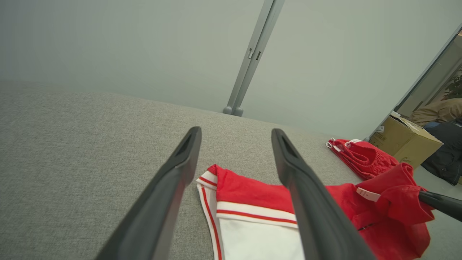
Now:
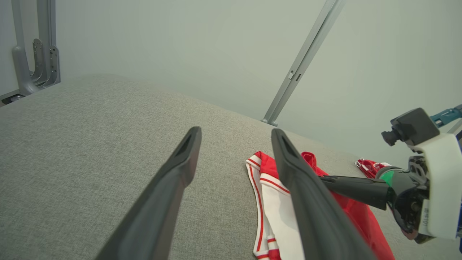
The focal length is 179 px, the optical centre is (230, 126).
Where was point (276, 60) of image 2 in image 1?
[231, 38]
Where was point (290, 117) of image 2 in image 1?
[255, 100]
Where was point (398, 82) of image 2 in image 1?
[358, 51]
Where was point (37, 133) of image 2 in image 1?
out of view
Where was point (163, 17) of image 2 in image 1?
out of view
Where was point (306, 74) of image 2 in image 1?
[266, 51]
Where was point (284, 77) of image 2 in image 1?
[243, 57]
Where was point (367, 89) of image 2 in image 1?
[329, 61]
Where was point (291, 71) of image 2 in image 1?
[249, 49]
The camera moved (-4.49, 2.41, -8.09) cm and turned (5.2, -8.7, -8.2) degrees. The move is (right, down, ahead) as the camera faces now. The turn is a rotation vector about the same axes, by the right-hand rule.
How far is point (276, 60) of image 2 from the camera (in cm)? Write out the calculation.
Match in image 1: (231, 38)
Lens distortion: small
Without the rotation = (231, 38) rotated by (-5.2, 8.7, 8.2) degrees = (269, 59)
Shift in x = 269 − 276 = -7 px, too small to triangulate
Depth by eye ≈ 69.5 cm
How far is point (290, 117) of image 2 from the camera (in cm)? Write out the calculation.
Match in image 1: (255, 100)
Lens distortion: small
Without the rotation = (255, 100) rotated by (-5.2, 8.7, 8.2) degrees = (286, 122)
Shift in y = 122 − 117 = 5 px, too small to triangulate
Depth by eye ≈ 82.8 cm
